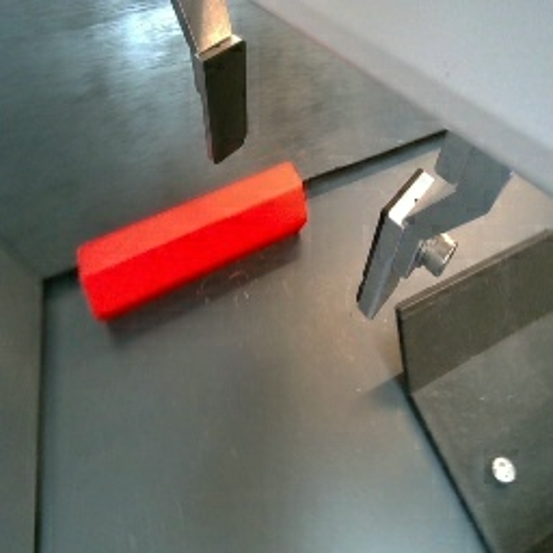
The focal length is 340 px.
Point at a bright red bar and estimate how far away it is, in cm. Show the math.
Pixel: (128, 268)
Edge pixels: (84, 286), (304, 196)
Span in pixels = sqrt((304 - 84)^2 + (286 - 196)^2) = 238 px
Physical span ≈ 14.8 cm
Depth = focal length * physical span / span in pixels = 340 * 14.8 / 238 = 21.1 cm
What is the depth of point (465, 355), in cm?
20.3
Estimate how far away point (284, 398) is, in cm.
20.2
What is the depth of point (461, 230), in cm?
26.4
